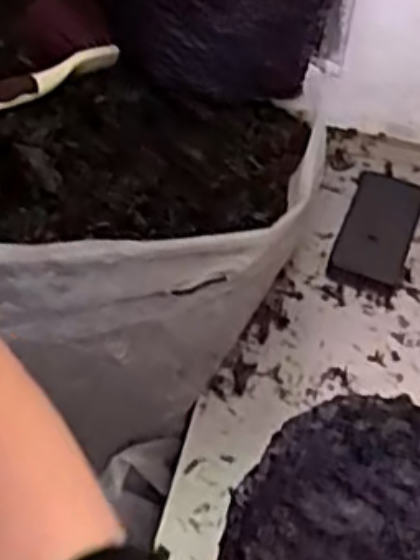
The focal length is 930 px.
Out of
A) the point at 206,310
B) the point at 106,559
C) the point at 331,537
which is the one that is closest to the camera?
the point at 106,559

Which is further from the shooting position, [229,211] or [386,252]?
[386,252]

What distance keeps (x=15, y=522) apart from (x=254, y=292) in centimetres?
48.8

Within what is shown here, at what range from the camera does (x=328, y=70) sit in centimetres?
106.3

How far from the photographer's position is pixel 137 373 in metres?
0.805

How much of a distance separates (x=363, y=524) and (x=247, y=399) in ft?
0.672

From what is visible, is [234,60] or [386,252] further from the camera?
[386,252]

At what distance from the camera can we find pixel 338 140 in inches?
43.10

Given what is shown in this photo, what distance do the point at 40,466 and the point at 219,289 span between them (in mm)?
418

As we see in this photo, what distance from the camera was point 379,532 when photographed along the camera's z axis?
2.201 feet

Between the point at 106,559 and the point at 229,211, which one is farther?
the point at 229,211

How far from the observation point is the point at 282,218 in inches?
32.79

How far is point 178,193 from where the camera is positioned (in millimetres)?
843

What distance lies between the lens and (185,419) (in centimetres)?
85.8

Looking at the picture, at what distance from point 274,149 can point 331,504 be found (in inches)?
14.53

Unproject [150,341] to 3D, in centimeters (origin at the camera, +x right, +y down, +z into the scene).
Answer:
(-4.9, 5.1, 80.0)

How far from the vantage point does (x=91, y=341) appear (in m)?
0.775

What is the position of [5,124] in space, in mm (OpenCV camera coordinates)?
(-176, -135, 811)

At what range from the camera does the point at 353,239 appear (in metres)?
0.977

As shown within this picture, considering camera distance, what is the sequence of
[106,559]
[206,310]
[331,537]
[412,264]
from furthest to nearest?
[412,264]
[206,310]
[331,537]
[106,559]

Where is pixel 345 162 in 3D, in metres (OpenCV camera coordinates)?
(0.157, -0.136, 1.065)

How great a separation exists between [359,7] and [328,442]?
561mm

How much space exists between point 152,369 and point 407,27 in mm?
528
